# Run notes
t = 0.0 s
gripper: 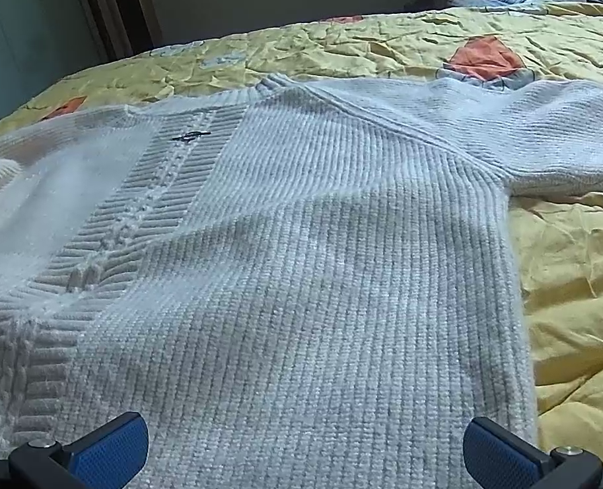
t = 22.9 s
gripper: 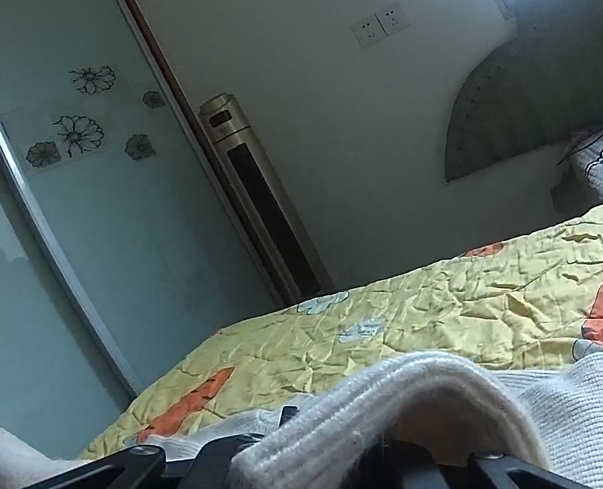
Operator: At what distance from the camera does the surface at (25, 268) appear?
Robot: Approx. 104.6 cm.
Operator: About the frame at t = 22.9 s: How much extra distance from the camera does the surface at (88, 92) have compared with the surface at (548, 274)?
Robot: Approx. 83.0 cm.
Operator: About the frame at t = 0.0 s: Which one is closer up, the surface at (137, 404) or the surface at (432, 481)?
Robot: The surface at (432, 481).
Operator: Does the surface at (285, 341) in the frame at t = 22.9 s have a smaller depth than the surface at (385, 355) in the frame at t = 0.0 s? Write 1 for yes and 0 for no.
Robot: 0
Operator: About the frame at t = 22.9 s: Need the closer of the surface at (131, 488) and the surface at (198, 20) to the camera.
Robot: The surface at (131, 488).
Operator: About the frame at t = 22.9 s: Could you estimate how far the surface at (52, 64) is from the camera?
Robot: Approx. 127.7 cm.
